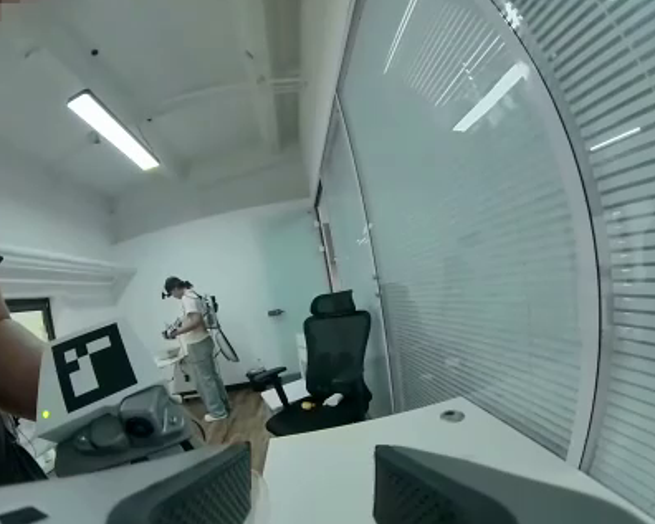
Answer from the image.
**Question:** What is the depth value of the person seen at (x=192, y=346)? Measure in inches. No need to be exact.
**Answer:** about 90 inches

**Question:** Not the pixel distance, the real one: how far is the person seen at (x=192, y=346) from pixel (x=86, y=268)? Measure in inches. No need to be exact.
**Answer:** about 65 inches

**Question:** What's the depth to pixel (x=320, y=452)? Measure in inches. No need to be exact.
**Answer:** about 19 inches

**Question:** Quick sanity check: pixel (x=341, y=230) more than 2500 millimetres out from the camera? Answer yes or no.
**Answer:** no

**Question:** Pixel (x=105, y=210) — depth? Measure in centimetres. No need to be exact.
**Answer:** about 298 centimetres

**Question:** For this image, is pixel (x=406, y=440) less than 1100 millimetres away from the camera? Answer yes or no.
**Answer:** yes

